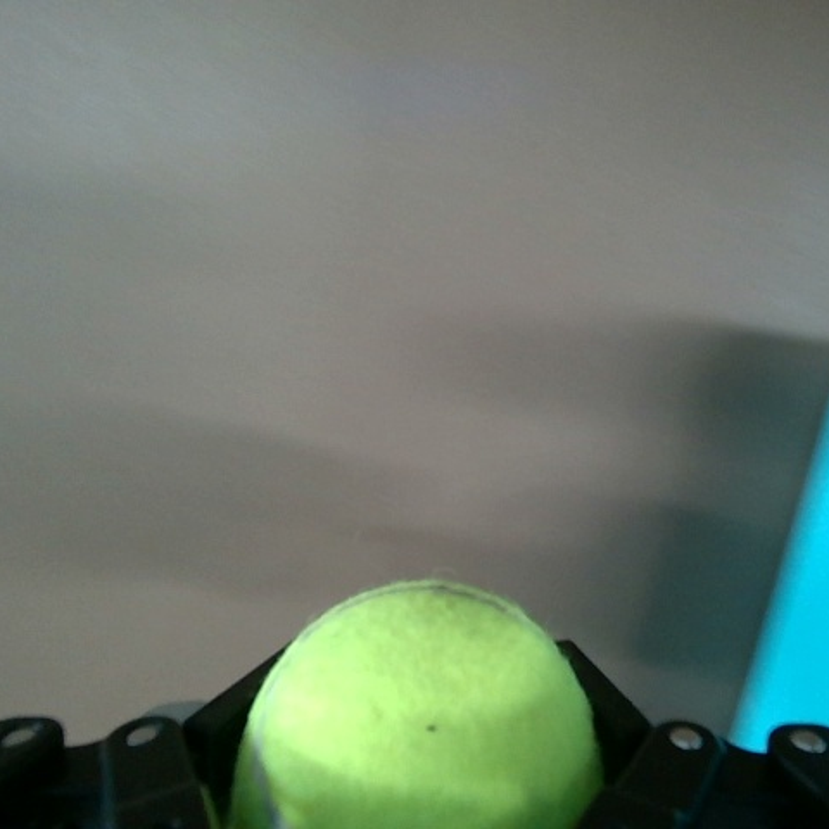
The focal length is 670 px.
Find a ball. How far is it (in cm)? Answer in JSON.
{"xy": [423, 708], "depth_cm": 10.8}
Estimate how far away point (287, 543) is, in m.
0.250
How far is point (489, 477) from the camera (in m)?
0.247
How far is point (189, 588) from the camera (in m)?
0.253
